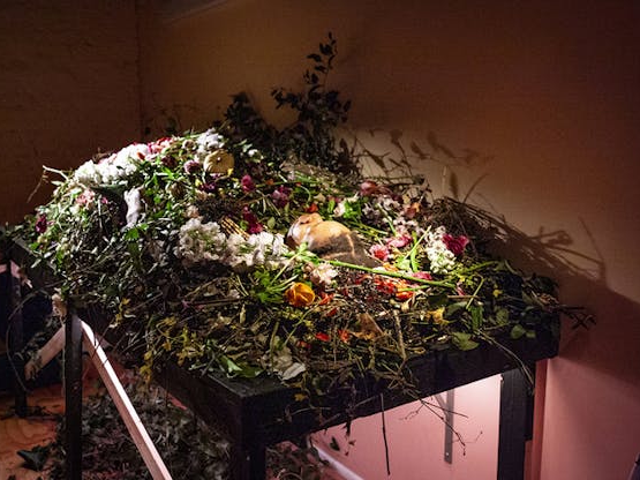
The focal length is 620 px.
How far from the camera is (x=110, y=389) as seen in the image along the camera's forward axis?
225 centimetres

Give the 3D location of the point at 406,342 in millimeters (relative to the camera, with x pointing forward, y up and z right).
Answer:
(1646, -270, 228)

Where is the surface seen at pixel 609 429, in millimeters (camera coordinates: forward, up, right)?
(1947, -590, 899)

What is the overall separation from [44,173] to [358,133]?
263 cm

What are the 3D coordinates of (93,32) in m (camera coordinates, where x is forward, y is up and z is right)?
(4.70, 1.57, -1.72)

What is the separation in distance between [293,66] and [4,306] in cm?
257

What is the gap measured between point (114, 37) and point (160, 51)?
1.54ft

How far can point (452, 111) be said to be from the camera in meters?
2.37

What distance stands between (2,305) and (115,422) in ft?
4.83

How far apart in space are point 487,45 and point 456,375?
1.19m

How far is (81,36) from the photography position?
15.2ft

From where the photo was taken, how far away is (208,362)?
149cm

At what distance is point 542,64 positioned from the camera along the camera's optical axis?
6.68 feet

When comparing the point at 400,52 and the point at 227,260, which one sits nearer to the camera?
the point at 227,260

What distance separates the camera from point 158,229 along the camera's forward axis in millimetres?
1902

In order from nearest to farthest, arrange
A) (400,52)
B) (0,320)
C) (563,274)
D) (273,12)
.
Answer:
(563,274) → (400,52) → (273,12) → (0,320)

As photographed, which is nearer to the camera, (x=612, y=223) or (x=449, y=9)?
(x=612, y=223)

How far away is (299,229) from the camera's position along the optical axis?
2.01 m

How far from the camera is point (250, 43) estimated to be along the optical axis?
3.63m

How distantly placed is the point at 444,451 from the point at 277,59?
2179mm

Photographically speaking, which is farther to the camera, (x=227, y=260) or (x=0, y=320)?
(x=0, y=320)

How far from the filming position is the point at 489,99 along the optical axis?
2227 millimetres

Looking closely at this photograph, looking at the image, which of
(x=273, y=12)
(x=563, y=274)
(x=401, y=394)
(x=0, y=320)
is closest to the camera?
(x=401, y=394)
